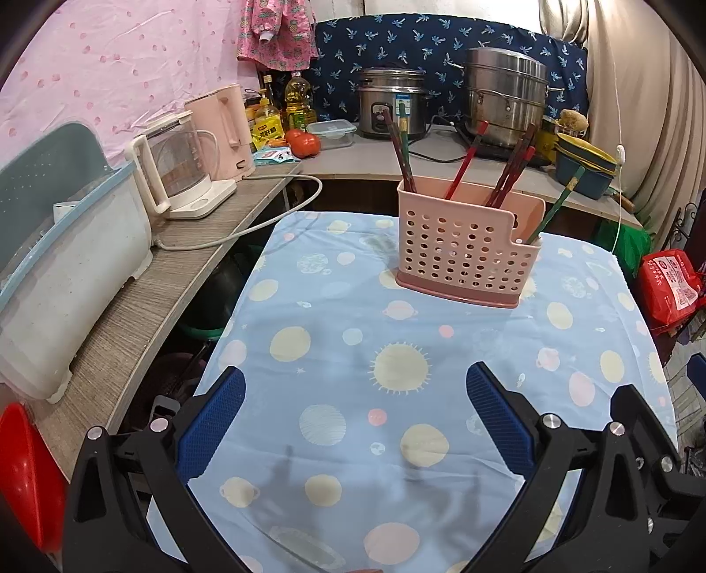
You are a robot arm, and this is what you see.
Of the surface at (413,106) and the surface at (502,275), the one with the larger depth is the surface at (413,106).
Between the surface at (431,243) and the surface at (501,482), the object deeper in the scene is the surface at (431,243).
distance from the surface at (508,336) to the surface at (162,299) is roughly 479 mm
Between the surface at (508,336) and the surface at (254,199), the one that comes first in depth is the surface at (508,336).
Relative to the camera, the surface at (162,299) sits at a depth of 321 mm.
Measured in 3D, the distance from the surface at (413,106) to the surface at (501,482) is 968 mm.
